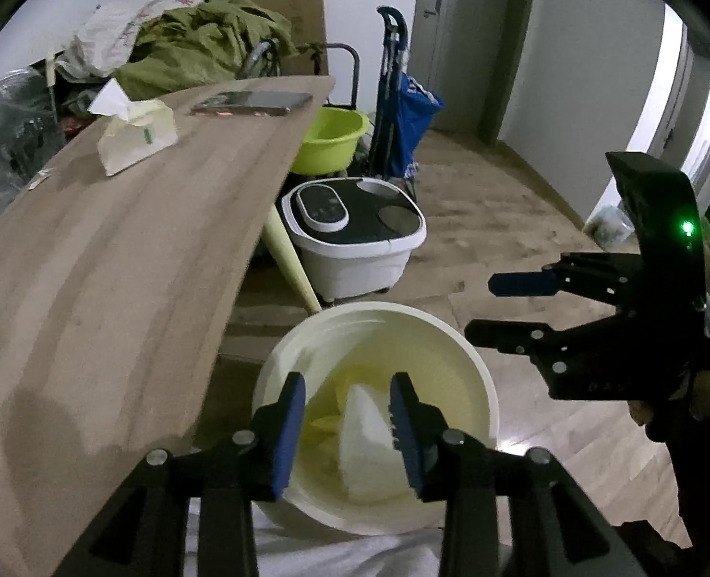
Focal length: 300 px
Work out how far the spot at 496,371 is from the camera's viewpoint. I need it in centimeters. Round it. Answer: 90 cm
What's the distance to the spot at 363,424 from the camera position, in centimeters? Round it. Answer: 31 cm
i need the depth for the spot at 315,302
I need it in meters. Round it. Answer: 0.76 m
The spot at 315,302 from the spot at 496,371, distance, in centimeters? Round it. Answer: 66 cm
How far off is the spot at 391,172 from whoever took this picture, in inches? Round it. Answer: 49 in
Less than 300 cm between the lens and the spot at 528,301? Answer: yes
